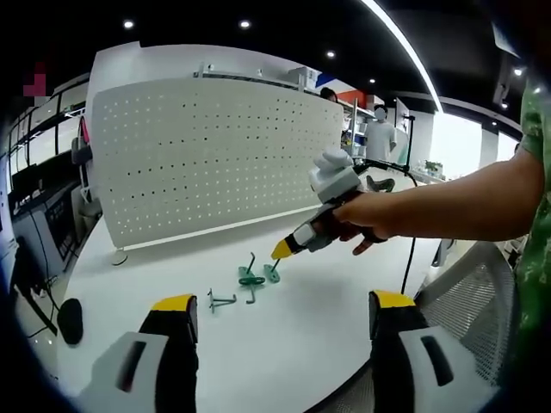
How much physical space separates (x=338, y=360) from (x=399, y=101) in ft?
7.516

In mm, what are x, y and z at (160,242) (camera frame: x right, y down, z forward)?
(-290, 76, 369)

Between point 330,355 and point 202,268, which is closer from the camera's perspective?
point 330,355

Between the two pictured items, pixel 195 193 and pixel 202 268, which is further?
pixel 195 193

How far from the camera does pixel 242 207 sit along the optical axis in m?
0.471

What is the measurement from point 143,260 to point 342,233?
1.319 ft

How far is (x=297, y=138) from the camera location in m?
0.483

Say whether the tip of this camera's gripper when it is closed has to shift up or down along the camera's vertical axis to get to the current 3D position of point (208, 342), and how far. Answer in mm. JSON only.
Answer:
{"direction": "down", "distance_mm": 125}

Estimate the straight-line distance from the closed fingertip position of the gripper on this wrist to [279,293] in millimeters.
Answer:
179

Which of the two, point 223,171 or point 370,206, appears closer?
point 370,206

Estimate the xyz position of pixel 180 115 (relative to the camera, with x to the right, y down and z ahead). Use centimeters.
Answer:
(-20.6, -19.7, 29.8)

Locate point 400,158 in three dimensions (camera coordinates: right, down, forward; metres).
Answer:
(1.426, -0.616, 1.745)

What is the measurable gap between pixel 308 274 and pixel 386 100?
6079 millimetres

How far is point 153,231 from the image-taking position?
351mm

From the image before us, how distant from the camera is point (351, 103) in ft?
12.577

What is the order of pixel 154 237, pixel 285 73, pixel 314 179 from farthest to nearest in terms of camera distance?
pixel 285 73, pixel 154 237, pixel 314 179

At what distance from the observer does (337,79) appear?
3413mm

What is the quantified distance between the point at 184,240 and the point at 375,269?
17.46 inches

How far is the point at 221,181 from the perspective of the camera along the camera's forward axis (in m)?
0.413

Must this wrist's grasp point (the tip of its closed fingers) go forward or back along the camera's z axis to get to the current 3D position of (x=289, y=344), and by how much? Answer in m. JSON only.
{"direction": "forward", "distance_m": 0.070}

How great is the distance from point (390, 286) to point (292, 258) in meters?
0.215

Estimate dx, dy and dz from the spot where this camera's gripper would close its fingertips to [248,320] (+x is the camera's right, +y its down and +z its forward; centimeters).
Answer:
(-4.3, 10.8, 10.3)

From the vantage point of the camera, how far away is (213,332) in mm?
199

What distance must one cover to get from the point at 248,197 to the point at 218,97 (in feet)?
0.859

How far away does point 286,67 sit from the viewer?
2605mm

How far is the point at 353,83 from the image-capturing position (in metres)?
3.527

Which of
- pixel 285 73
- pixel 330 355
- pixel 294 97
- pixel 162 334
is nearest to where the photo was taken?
pixel 162 334
